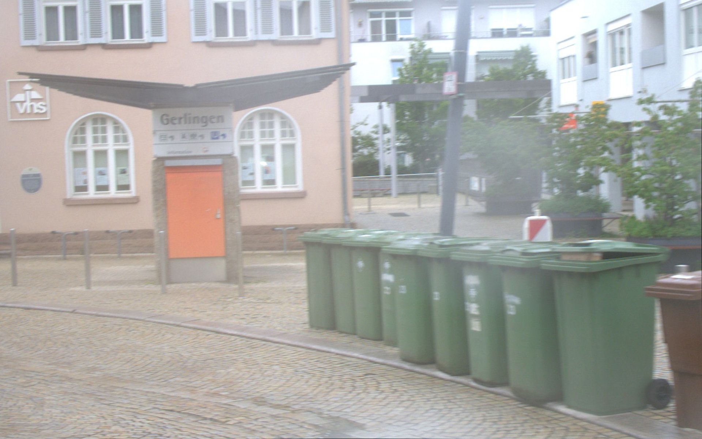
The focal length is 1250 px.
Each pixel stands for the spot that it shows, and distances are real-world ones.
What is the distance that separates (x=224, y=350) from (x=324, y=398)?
314 centimetres

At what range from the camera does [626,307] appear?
799 centimetres

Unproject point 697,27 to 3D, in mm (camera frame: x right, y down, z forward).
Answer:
(8948, -4778, 32183)

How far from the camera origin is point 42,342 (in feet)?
46.9

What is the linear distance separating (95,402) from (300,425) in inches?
96.3

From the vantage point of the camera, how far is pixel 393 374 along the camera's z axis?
10.8 m

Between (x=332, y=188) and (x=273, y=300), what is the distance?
13.0 meters

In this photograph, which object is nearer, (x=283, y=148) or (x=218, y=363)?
(x=218, y=363)

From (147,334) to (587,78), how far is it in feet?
112

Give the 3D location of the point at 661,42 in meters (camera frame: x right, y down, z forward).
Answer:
(8.97, -4.90, 35.88)

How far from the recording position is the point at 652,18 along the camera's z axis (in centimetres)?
3596

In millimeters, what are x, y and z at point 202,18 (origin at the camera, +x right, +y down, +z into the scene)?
(-3476, -4659, 29875)

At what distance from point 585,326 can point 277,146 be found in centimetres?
2265

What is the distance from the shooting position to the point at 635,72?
38.9m

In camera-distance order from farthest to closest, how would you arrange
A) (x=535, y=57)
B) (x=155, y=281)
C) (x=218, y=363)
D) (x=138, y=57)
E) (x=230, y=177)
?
1. (x=535, y=57)
2. (x=138, y=57)
3. (x=155, y=281)
4. (x=230, y=177)
5. (x=218, y=363)

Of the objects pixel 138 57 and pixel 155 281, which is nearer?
pixel 155 281

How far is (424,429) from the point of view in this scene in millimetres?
8584

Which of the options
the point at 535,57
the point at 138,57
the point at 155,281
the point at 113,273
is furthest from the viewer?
the point at 535,57

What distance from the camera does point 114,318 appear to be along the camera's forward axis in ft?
51.7

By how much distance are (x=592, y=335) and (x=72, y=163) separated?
23.4 m

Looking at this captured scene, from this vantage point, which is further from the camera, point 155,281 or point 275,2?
point 275,2

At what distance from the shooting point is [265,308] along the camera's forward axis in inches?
648

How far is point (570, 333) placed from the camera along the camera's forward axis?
8.24 meters
